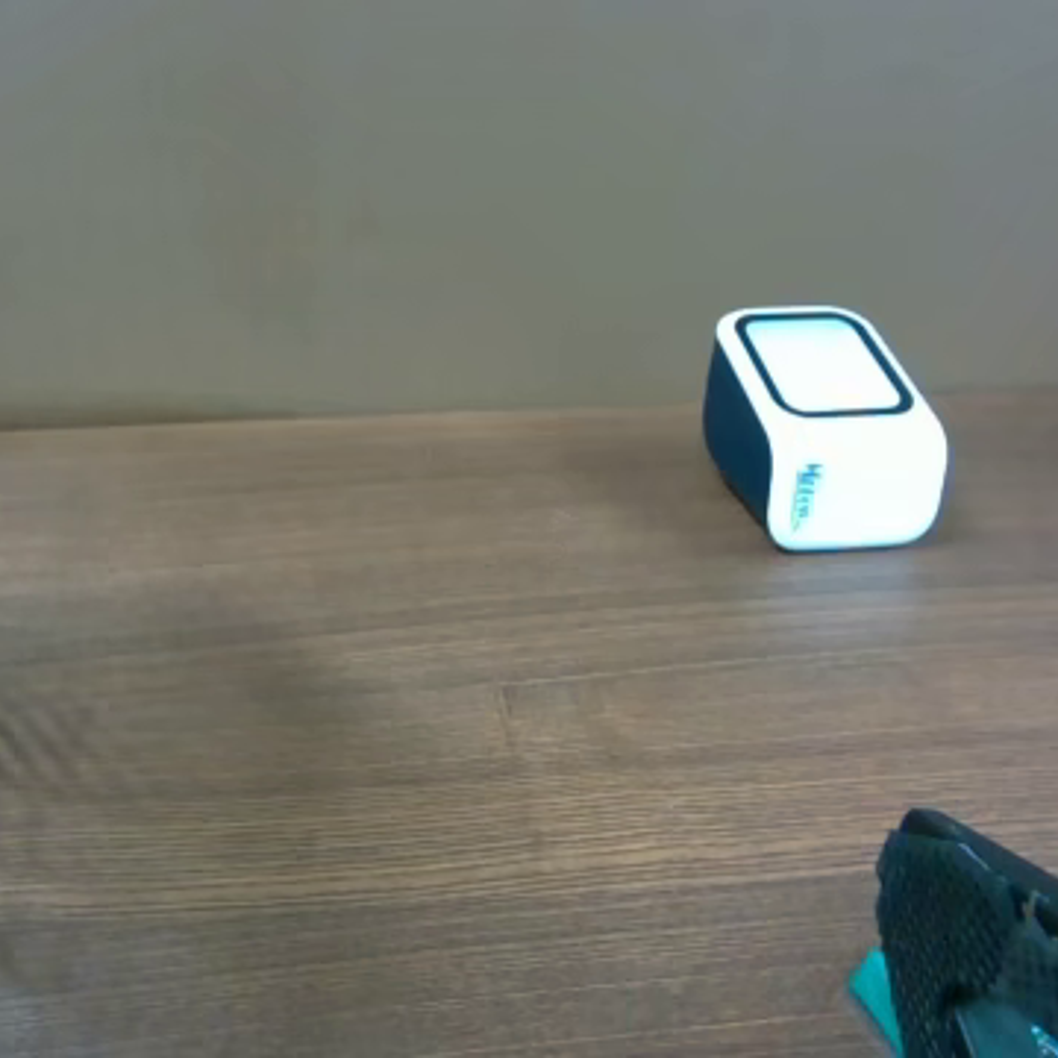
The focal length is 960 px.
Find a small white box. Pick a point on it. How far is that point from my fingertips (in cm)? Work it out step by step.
Where the fingertips would meet: at (388, 869), depth ≈ 9.5 cm
Small white box: at (824, 439), depth ≈ 45.0 cm
Forward = object depth − fingertip depth = 45.0 − 9.5 = 35.5 cm
Right of the fingertips ≈ 20.3 cm
Down from the fingertips ≈ -7.7 cm
Straight-line distance = √(forward² + right² + down²) = √(35.5² + 20.3² + (-7.7)²) = 41.6 cm
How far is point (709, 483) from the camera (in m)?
0.54
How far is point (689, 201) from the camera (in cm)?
58.0
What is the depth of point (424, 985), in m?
0.27
